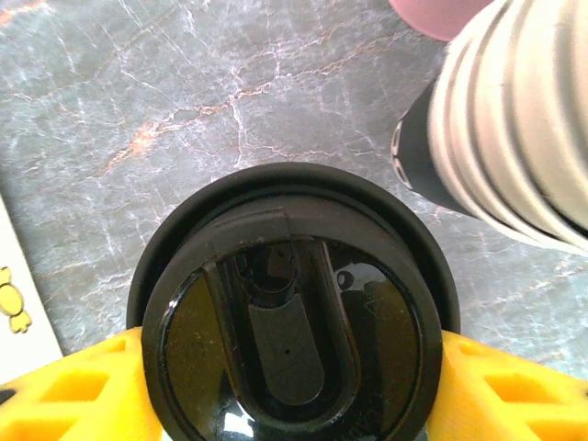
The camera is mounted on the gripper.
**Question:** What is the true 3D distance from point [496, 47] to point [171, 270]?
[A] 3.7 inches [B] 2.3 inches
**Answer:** [A]

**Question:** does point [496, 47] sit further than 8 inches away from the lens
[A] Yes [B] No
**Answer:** [B]

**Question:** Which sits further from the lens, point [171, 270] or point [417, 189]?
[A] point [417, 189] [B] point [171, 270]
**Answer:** [A]

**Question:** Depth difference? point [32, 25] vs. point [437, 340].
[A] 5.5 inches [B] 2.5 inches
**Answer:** [A]

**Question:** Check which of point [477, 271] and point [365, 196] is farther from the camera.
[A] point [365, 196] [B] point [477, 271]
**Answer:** [B]

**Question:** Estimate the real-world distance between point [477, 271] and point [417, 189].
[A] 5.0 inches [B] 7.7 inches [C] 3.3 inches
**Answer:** [C]

